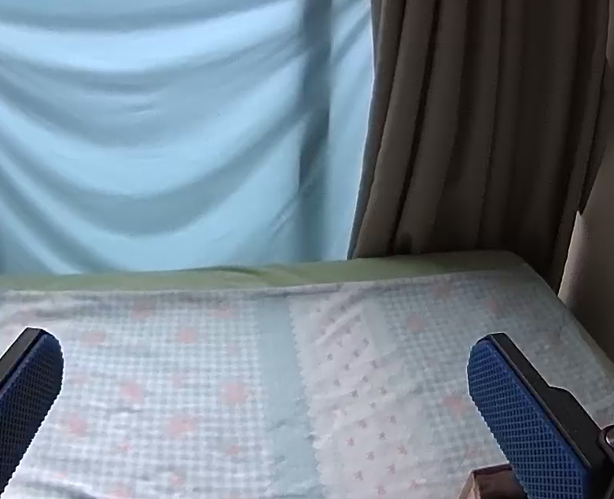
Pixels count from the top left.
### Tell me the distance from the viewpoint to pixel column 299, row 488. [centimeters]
That's 61.8 cm.

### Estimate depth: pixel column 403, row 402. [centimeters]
The camera is 74.6 cm from pixel column 403, row 402.

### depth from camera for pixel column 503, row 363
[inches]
Close to 4.2 in.

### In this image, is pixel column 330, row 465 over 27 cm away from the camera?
yes

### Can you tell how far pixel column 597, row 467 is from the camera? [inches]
Close to 2.8 in.

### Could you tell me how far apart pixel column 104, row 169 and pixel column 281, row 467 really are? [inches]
roughly 33.0 in

